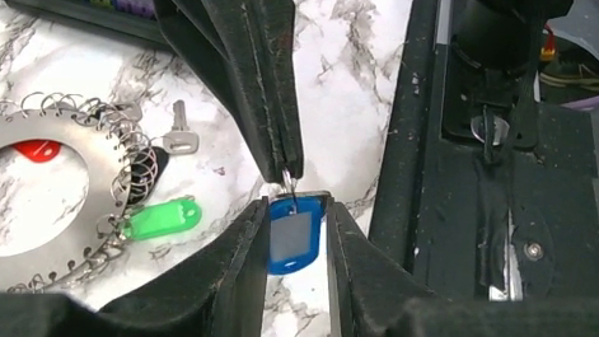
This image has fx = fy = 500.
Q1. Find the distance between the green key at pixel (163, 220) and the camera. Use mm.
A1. 314 mm

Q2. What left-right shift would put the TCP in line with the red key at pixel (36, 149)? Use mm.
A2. 191 mm left

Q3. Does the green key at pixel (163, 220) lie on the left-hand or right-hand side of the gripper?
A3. left

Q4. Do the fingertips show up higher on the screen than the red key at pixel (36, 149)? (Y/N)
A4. N

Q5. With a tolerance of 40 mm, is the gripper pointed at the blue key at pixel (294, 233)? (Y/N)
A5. Y

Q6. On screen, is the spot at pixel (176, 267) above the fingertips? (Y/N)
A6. N

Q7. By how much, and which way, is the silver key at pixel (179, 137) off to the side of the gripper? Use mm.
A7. 94 mm left

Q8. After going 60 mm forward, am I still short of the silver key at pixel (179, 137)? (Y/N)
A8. Y

